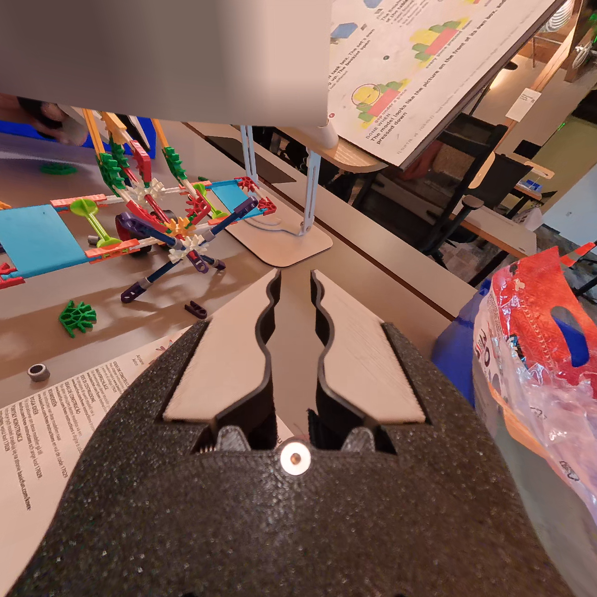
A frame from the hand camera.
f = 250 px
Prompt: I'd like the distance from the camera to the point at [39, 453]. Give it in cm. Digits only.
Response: 14.0

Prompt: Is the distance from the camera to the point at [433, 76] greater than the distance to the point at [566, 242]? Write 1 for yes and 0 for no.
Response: 0

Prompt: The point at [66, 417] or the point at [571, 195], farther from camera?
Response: point at [571, 195]

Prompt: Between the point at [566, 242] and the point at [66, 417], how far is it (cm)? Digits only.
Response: 740.8

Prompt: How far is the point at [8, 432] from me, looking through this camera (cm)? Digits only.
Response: 14.4

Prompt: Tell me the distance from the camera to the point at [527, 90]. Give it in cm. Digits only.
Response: 406.4

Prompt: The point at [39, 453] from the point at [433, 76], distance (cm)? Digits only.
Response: 43.3

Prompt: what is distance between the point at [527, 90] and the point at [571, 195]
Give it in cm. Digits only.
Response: 231.3

